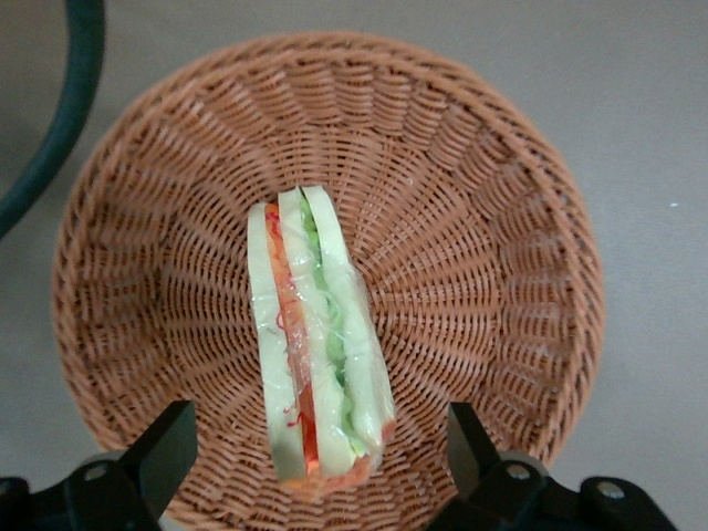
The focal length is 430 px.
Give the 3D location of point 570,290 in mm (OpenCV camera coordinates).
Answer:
(110, 10, 220)

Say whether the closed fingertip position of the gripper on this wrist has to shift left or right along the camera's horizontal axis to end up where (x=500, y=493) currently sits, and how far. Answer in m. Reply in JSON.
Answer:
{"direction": "right", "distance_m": 0.045}

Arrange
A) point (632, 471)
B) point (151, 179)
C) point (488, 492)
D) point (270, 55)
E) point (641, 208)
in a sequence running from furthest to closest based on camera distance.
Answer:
point (632, 471) → point (641, 208) → point (151, 179) → point (270, 55) → point (488, 492)

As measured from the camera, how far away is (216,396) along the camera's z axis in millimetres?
281

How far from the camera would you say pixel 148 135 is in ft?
0.725

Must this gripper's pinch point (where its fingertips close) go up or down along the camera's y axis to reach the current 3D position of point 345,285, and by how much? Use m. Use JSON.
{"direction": "up", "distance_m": 0.045}

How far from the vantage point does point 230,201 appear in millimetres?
260

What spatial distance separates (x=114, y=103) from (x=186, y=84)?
0.296 feet

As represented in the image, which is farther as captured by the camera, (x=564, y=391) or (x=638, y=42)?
(x=638, y=42)

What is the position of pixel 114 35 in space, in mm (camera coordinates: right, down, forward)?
(-149, -145, 263)

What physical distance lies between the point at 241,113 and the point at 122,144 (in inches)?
2.47

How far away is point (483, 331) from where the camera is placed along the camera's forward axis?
0.264 meters

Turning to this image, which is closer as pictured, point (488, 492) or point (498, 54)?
point (488, 492)

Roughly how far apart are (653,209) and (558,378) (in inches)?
5.08

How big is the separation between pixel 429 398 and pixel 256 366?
11.2cm

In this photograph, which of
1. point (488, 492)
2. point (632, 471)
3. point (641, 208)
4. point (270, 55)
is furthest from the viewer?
point (632, 471)

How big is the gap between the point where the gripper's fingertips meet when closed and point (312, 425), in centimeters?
1.0

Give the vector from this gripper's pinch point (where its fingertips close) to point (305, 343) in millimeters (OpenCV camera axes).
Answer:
(-10, -22, 20)

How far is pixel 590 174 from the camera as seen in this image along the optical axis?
0.264 meters

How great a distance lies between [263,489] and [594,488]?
0.740 ft

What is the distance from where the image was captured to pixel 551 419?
0.733 feet

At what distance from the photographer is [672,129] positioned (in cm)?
25.8

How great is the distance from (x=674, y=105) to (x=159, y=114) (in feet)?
0.963

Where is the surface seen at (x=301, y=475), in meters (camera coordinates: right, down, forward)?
(-0.021, 0.077, 0.162)

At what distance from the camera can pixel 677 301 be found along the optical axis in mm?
274

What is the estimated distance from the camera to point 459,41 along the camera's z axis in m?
0.255
